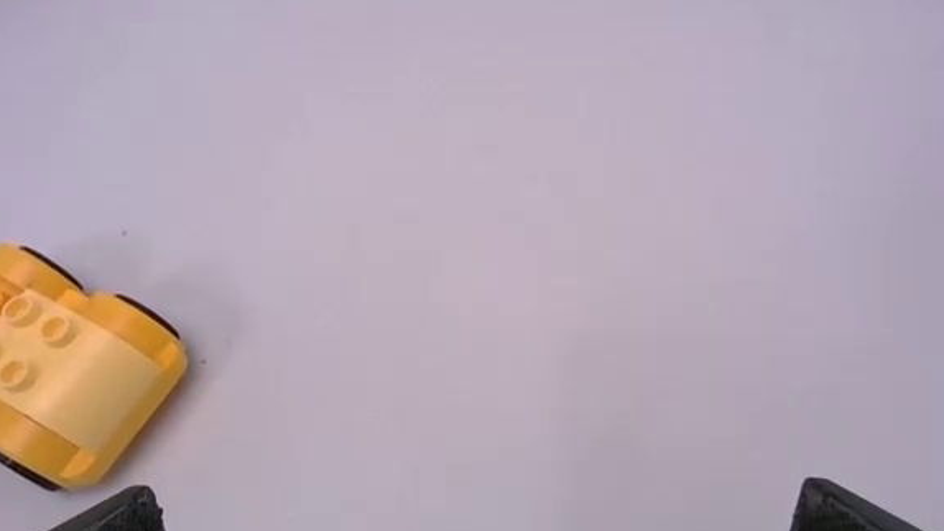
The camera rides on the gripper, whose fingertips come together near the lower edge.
To be level with the paler block @ <83, 390>, the gripper must still advance 86 mm.
I need to move sideways to line up with the paler block @ <83, 390>, and the move is 117 mm left.
